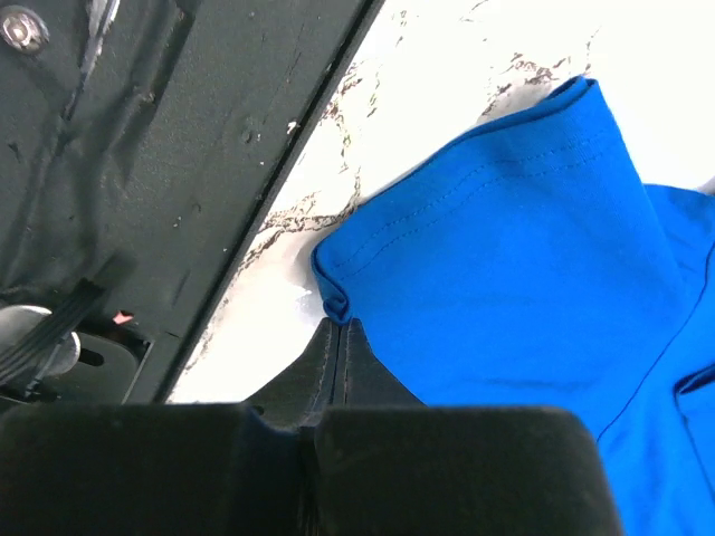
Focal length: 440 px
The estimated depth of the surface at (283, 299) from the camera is 16.6cm.
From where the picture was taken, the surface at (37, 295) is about 15.0cm away.
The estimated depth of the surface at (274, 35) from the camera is 12.9cm.
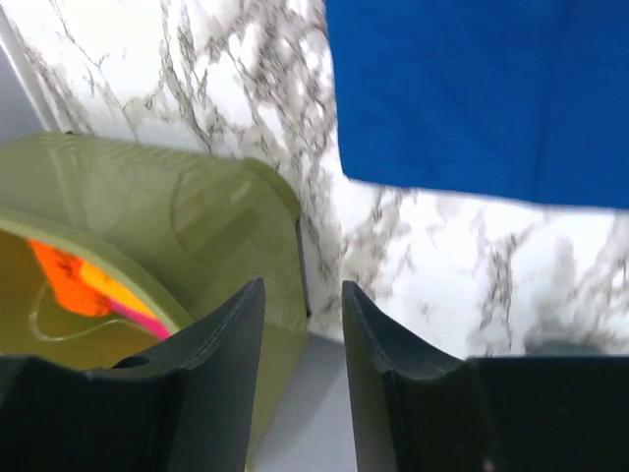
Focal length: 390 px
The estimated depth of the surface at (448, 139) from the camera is 25.1cm.
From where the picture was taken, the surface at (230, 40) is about 28.0cm away.
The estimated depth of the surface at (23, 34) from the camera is 37.1cm.
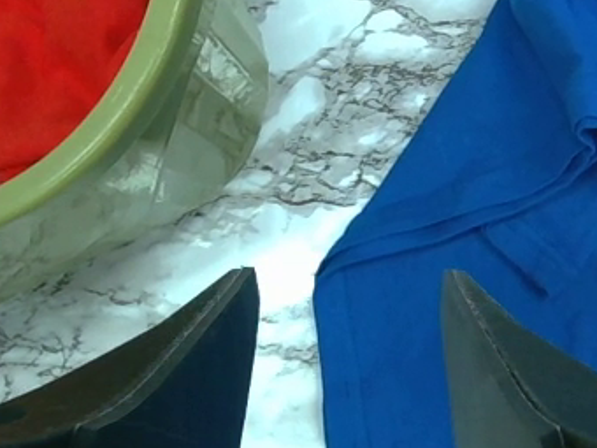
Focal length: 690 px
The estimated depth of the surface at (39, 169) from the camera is 17.3cm.
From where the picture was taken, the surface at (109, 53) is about 23.2cm away.
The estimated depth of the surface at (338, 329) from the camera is 32.1cm.
